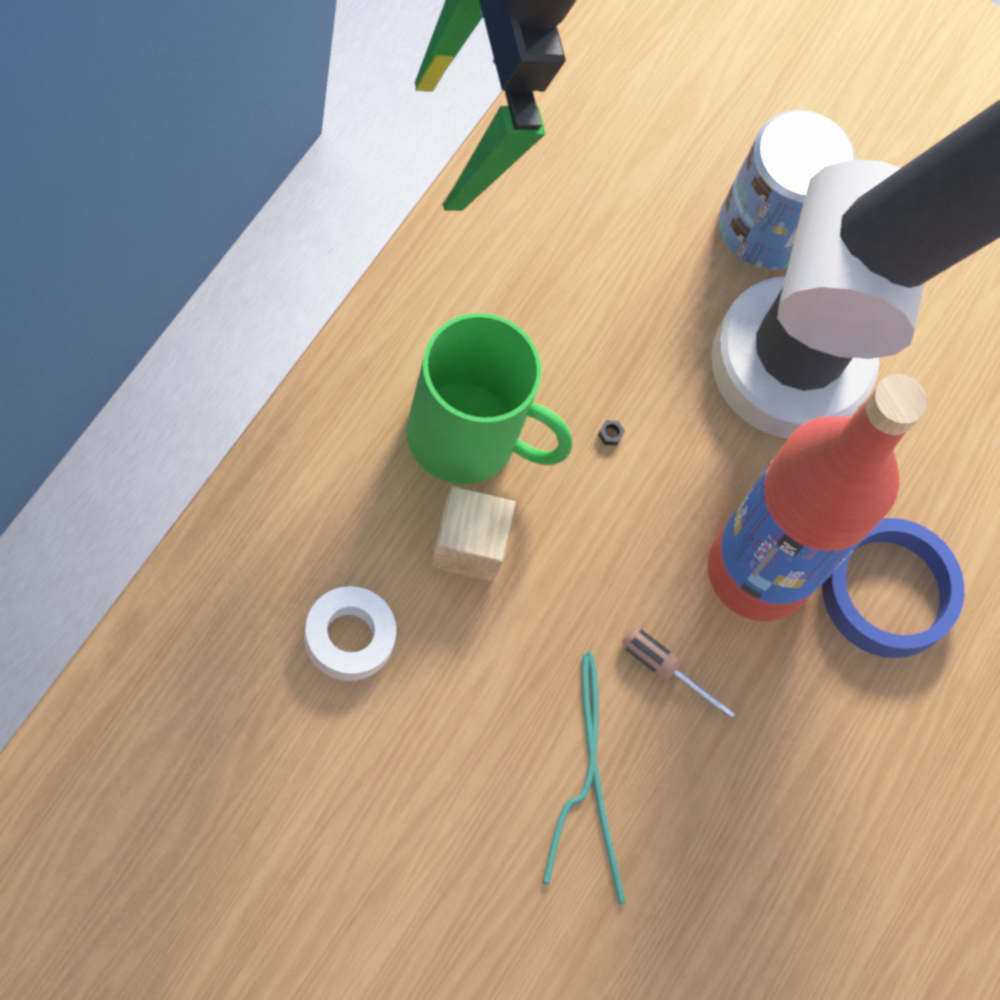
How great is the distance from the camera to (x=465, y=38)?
127.5 cm

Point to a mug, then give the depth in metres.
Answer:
(482, 385), 1.405 metres

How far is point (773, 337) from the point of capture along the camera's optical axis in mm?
1381

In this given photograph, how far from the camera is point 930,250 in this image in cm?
120.5

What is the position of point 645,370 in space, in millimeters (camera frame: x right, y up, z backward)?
(105, 93, -1438)

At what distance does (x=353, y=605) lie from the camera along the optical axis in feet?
4.344

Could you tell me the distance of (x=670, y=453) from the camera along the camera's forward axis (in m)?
1.417

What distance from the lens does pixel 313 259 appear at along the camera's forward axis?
2342 millimetres

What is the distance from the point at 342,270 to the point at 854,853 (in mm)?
1205

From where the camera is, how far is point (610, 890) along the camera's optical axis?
130.1 cm

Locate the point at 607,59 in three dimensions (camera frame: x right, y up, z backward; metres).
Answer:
(0.082, 0.337, -1.527)

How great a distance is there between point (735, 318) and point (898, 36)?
0.316 metres

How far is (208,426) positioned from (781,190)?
1023 mm

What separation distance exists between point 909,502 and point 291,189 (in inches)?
45.14

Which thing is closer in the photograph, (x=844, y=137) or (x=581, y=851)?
(x=581, y=851)

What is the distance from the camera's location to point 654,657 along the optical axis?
134.3cm

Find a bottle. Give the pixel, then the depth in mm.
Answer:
[814,504], 1201 mm

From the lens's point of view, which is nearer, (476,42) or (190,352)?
(190,352)
